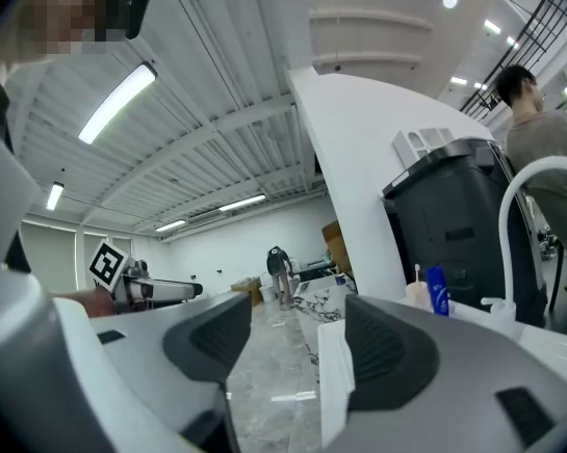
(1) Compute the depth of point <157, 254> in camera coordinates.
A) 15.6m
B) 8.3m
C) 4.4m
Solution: C
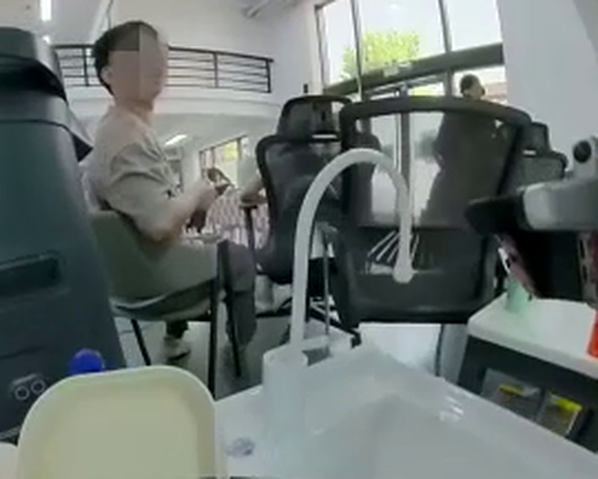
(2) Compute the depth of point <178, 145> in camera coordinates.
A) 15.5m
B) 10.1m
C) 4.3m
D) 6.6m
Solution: D
